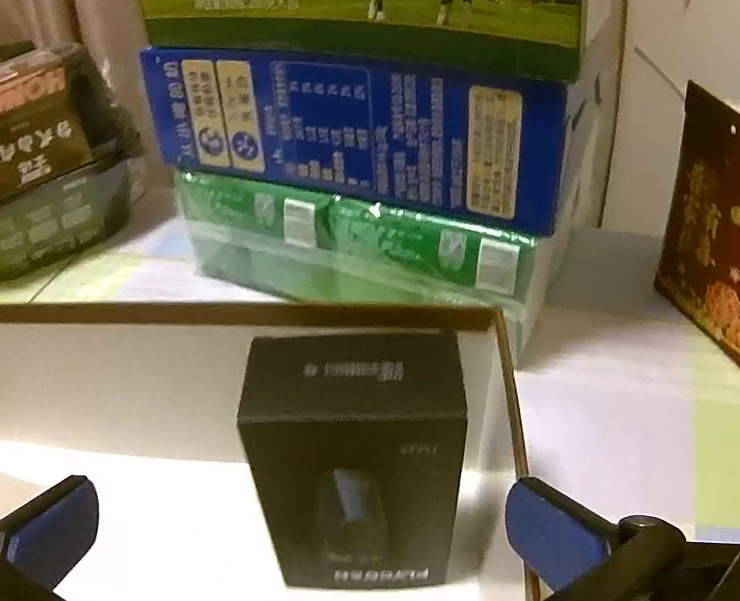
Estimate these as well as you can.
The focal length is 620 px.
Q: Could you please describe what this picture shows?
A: A gripper with blue-padded fingers faces a black box inside an open white container, with a stack of colourful packages and other packaged goods on the surface behind it.
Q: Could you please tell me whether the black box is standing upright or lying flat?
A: Standing upright
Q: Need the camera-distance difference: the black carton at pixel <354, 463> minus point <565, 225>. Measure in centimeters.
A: -18.7
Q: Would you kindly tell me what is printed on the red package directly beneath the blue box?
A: The package directly beneath the blue box is green, not red.
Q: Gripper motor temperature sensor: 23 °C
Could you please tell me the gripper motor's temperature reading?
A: The gripper motor temperature reads 23 °C.
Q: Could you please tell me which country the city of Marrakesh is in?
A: Morocco
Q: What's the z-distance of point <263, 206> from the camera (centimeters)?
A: 41.3
